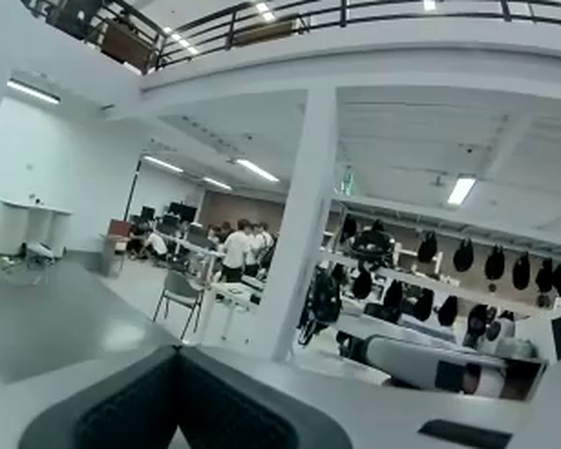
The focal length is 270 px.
Pixel column 203, row 121 is at a depth of 4.1 m.
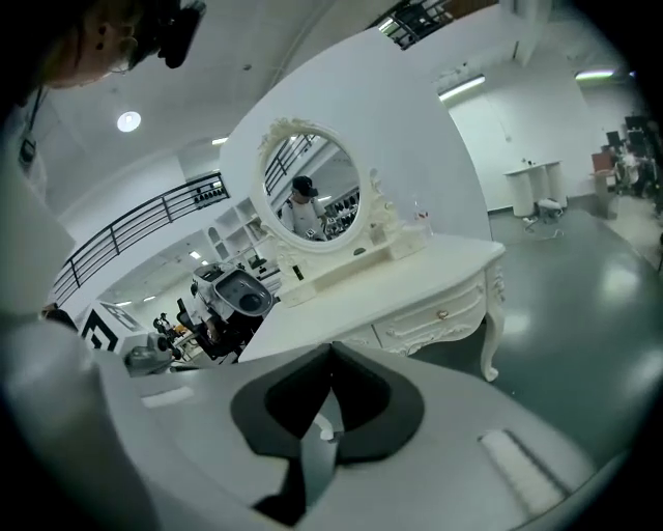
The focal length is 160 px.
Pixel column 394, row 247 is at a depth of 0.6 m.
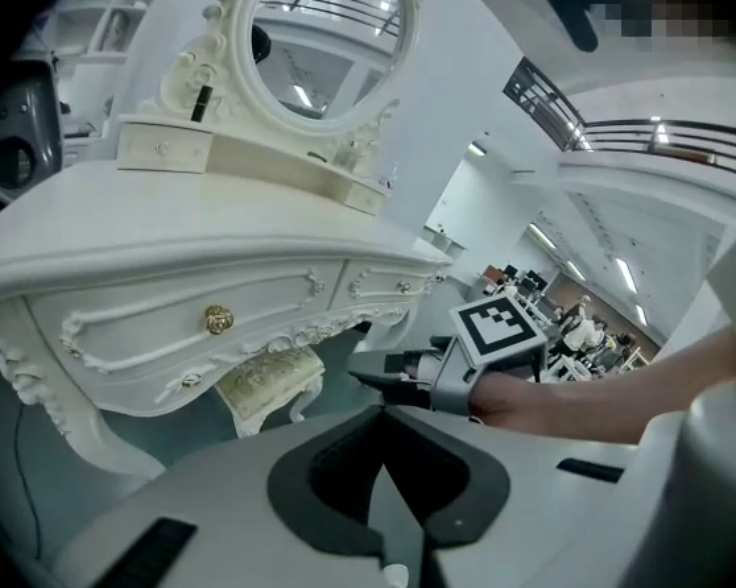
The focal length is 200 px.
The stool near column 275, row 377 is at a depth of 0.4 m.
